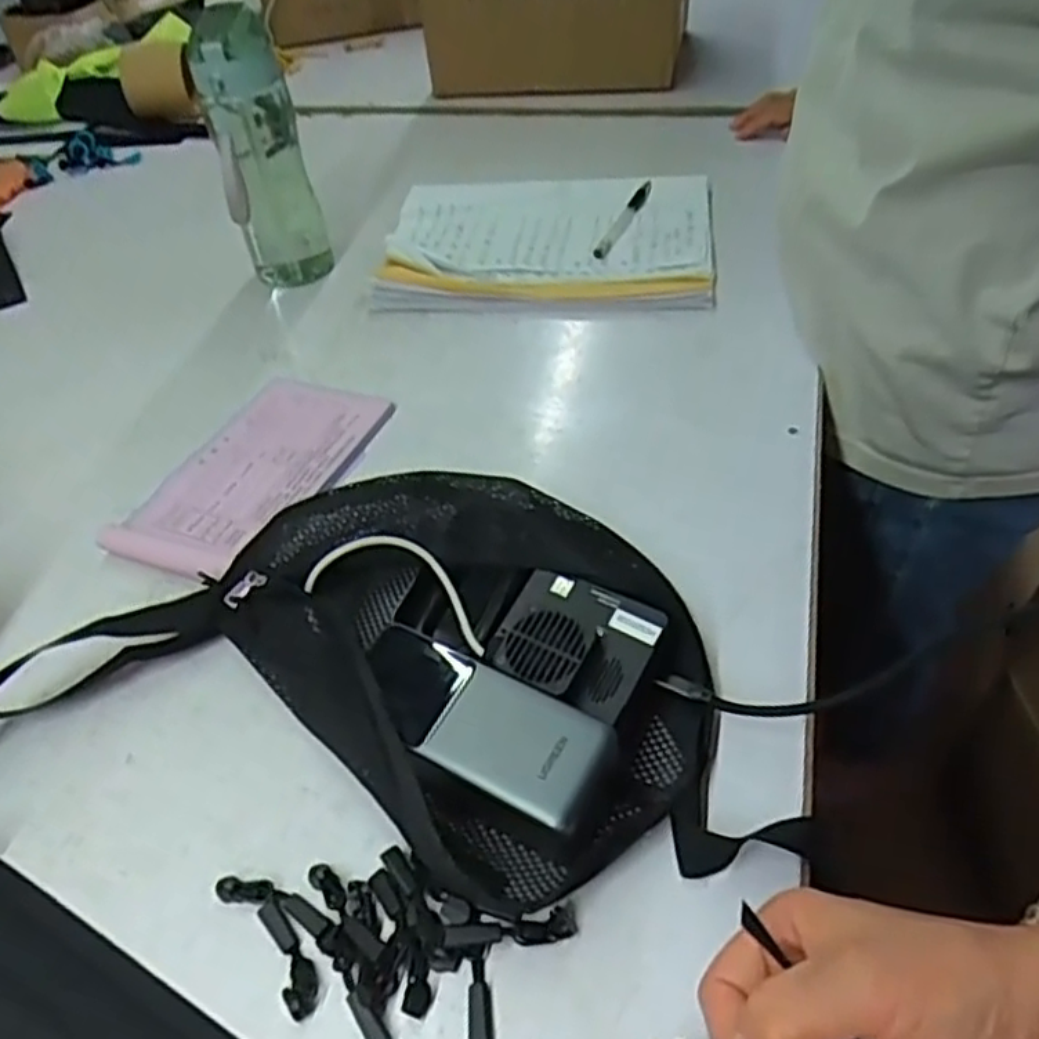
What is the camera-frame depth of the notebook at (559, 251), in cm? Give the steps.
Edges: (384, 252), (713, 241)
Real size across the line of sight ≈ 30.1 cm
Apparent size = √((713 − 384)² + (252 − 241)²) = 329 px
Focal length ≈ 850 px
Depth = focal length × real size ÷ apparent size = 850 × 30.1 ÷ 329 = 77.8 cm
